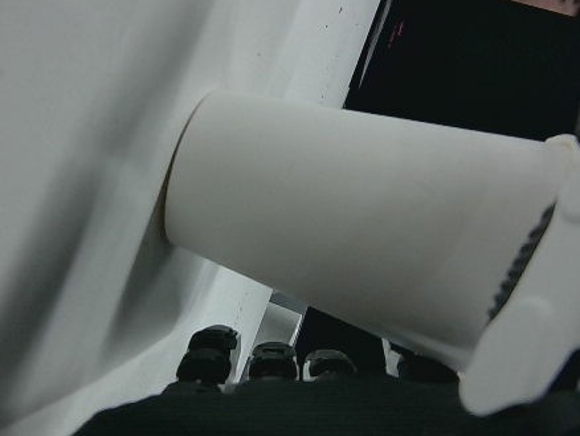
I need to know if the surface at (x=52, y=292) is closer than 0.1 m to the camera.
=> no
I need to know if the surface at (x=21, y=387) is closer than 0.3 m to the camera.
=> yes
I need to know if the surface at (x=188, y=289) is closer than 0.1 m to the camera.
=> no
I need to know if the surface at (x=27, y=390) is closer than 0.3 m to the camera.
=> yes
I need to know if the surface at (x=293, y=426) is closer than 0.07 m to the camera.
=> no
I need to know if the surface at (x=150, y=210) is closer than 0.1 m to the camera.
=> no
